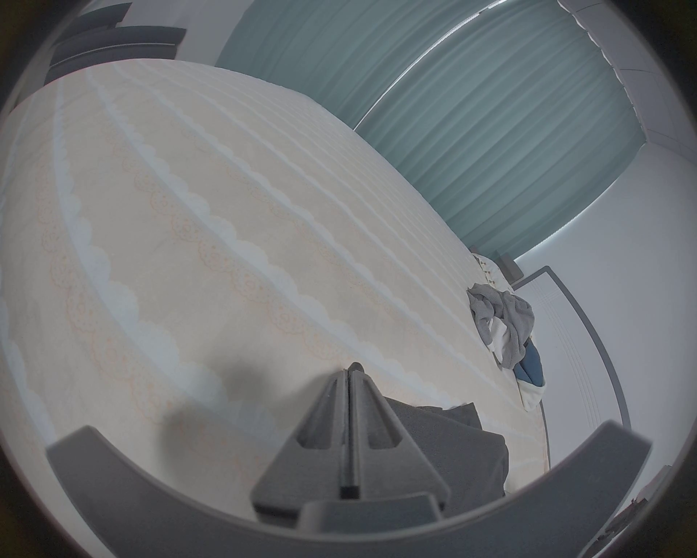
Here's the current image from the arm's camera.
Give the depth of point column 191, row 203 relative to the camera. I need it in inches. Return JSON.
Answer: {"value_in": 4.0}
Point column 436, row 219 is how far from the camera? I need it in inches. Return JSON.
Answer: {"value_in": 32.7}
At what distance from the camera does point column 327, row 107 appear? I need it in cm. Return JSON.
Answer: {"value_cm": 107.8}
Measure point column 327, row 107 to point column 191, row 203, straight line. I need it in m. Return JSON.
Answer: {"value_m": 1.548}
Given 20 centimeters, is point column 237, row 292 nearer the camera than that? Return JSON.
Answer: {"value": true}
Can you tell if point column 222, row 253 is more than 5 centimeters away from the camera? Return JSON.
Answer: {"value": true}
